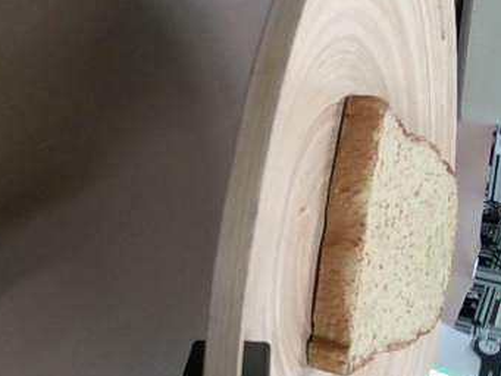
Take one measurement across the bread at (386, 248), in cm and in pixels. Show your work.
Actual size ~ 10.6 cm
Endpoints: (371, 357), (403, 127)
Size in pixels = sqrt((403 - 371)**2 + (357 - 127)**2) = 232 px
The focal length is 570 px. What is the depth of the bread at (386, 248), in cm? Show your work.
Distance from the camera = focal length * actual size / size in pixels = 570 * 10.6 / 232 = 26.0 cm
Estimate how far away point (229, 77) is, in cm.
34.1
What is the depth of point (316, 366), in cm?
23.4
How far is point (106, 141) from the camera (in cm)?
25.9
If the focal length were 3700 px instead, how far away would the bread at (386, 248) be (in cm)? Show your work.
Distance from the camera = focal length * actual size / size in pixels = 3700 * 10.6 / 232 = 169.1 cm
